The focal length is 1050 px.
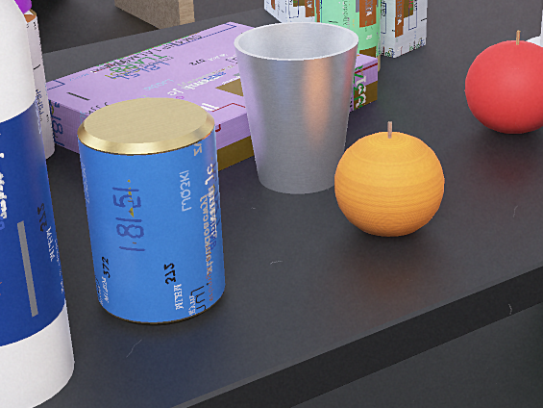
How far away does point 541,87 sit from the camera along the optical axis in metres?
0.768

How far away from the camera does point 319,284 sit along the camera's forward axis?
2.028 ft

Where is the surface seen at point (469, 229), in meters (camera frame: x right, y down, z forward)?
(0.126, 0.016, 0.673)

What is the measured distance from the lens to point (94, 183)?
0.553 metres

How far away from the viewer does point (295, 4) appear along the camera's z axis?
41.99 inches

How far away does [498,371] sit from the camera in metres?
1.752

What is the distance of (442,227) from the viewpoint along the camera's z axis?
2.219ft

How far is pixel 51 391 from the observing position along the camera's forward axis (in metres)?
0.527

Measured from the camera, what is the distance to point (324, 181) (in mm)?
728

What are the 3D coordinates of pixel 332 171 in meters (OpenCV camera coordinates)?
(0.042, -0.022, 0.729)

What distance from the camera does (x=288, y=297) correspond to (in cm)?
60.6

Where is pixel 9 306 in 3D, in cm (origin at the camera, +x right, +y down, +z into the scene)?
(-12.3, 4.8, 49.3)

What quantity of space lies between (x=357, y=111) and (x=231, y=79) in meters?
0.109
